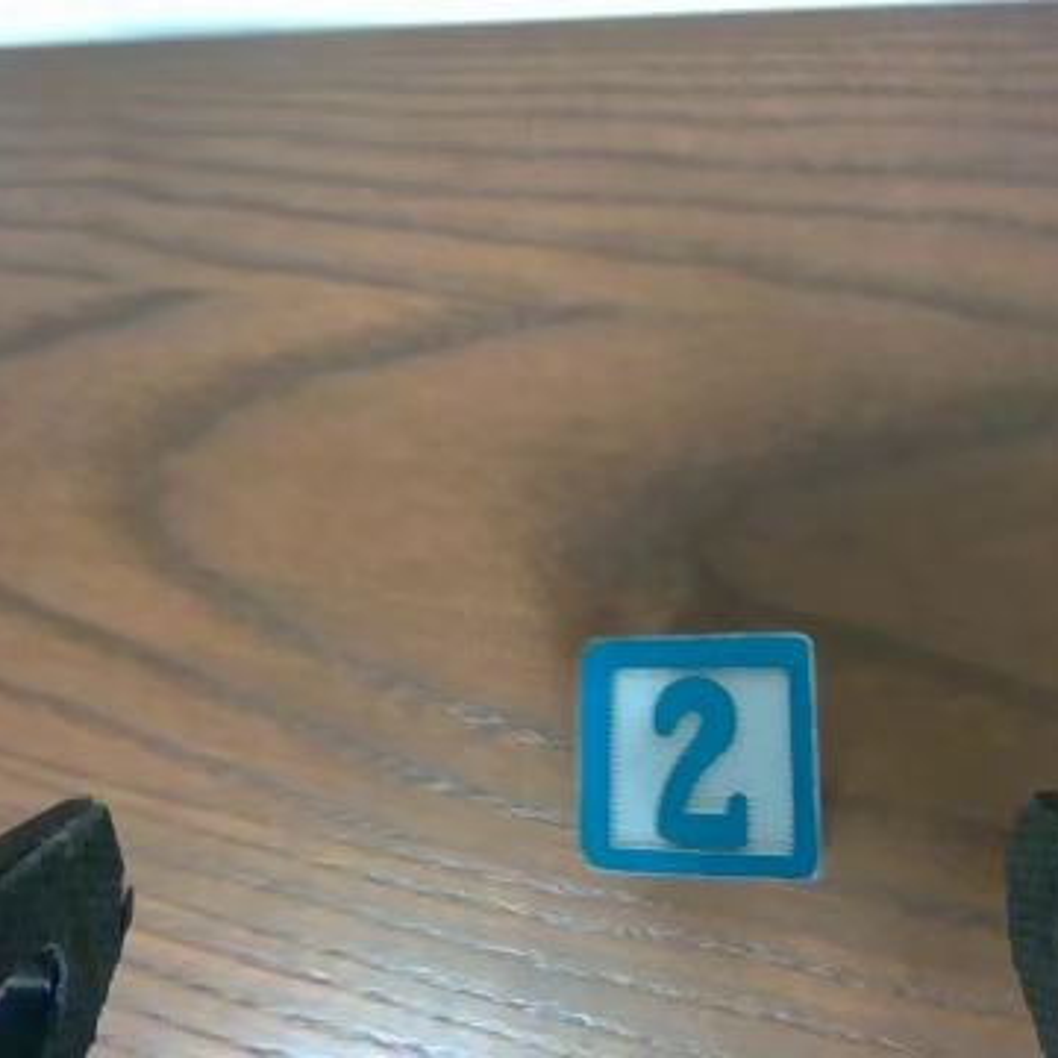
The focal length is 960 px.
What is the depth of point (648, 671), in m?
0.123
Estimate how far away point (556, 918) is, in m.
0.149
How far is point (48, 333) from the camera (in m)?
0.211
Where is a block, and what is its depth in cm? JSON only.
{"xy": [697, 721], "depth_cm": 12.0}
